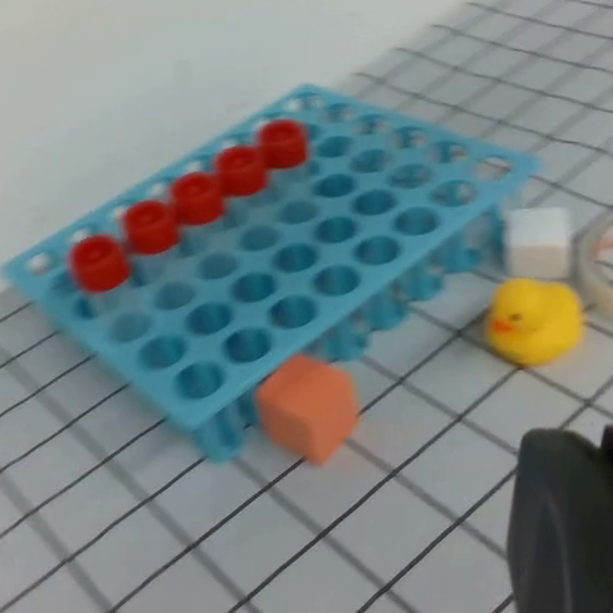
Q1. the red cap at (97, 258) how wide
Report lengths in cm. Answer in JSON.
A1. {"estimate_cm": 2.6}

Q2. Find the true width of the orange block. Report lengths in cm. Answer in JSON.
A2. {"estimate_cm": 5.2}

